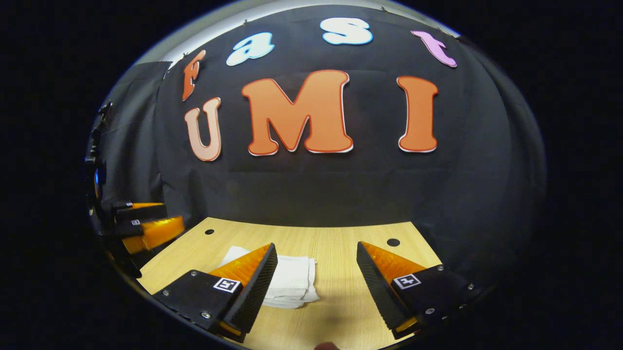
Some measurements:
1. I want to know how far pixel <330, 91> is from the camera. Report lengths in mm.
Depth: 420mm.
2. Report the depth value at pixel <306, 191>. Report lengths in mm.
I'd say 598mm.
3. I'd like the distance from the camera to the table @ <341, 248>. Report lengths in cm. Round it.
Close to 52cm.
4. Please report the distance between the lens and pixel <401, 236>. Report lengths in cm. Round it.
About 51cm from the camera.
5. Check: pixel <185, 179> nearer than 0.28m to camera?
No
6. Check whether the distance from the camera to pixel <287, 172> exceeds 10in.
Yes
